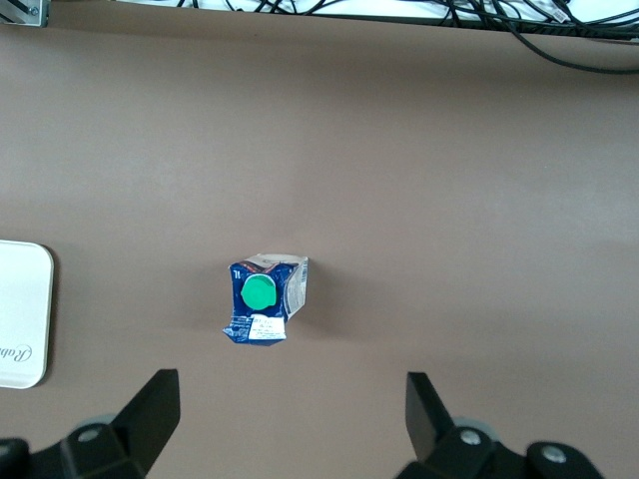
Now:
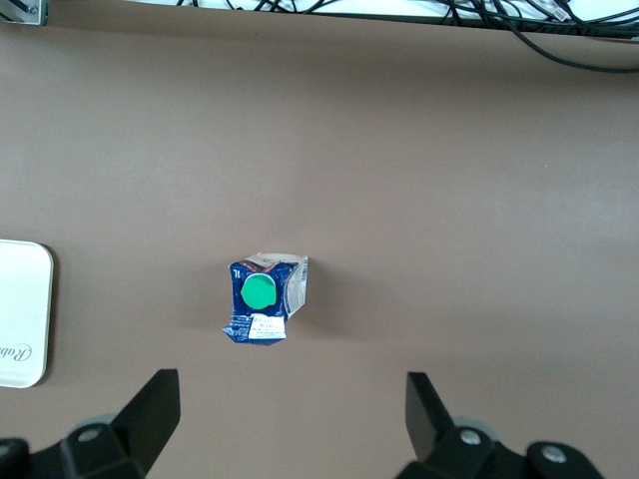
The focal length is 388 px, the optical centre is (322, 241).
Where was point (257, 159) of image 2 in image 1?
[257, 160]
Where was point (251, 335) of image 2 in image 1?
[251, 336]
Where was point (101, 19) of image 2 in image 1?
[101, 20]
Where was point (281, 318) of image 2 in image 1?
[281, 319]
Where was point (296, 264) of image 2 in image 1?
[295, 265]
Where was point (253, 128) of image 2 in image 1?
[253, 129]
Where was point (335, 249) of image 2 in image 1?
[335, 250]
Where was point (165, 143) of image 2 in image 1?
[165, 144]
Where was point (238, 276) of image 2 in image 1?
[238, 277]
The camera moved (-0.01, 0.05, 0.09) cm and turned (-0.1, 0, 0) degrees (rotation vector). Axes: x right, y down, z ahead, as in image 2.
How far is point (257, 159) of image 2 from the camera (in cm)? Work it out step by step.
In image 1: (257, 160)
Lens distortion: small
Without the rotation = (257, 160) rotated by (0.1, 0, 0) degrees = (257, 159)
Shift in x = 257 - 257 = 0 px, too small to triangulate
Depth: about 56.3 cm
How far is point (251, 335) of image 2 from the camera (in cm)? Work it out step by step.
In image 1: (251, 336)
Lens distortion: small
Without the rotation = (251, 336) rotated by (0.1, 0, 0) degrees = (251, 335)
Shift in x = 251 - 251 = 0 px, too small to triangulate
Depth: about 36.7 cm
